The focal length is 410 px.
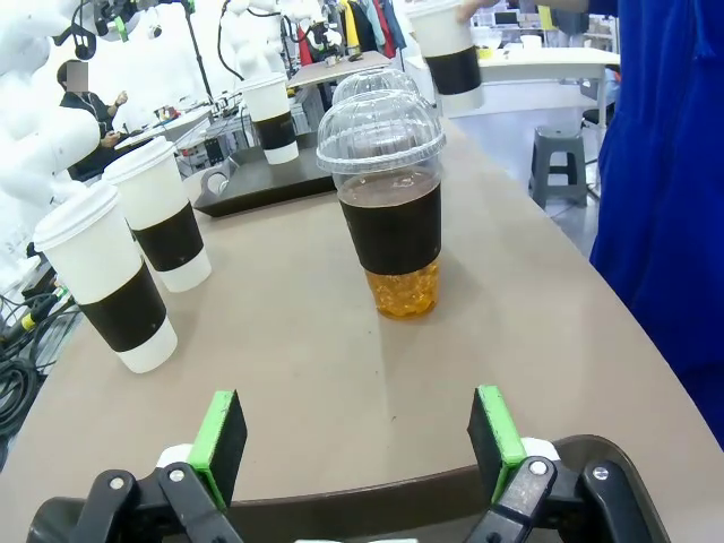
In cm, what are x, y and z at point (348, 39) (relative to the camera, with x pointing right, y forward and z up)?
(-13.4, 353.9, 238.5)

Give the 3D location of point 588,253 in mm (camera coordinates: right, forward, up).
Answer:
(1087, 1768, 137)

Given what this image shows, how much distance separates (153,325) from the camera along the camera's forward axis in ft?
1.10

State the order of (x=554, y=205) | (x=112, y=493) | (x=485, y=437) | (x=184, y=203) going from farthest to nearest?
(x=554, y=205)
(x=184, y=203)
(x=485, y=437)
(x=112, y=493)

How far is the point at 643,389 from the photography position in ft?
0.76

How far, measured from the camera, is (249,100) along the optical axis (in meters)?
0.67

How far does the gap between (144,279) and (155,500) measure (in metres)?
0.28

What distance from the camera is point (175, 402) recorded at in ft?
1.01

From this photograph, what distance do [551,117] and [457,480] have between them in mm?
4314

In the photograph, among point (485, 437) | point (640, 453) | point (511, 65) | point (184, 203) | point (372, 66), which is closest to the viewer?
point (485, 437)

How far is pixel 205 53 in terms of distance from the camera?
221.3 centimetres

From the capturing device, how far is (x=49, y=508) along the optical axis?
19.7cm

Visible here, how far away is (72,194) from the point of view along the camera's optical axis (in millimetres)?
675

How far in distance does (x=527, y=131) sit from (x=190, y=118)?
2.80 meters

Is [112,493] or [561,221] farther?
[561,221]

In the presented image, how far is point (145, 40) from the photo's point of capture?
204.6cm

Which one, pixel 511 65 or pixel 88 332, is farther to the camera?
pixel 511 65

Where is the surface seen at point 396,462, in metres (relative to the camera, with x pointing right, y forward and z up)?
(0.021, 0.236, -0.110)

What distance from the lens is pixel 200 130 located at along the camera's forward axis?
230.6cm

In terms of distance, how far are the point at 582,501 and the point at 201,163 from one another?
3.25 m

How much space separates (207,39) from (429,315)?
2639mm

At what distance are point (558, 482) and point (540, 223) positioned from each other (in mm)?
385

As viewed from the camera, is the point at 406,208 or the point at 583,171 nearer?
the point at 406,208
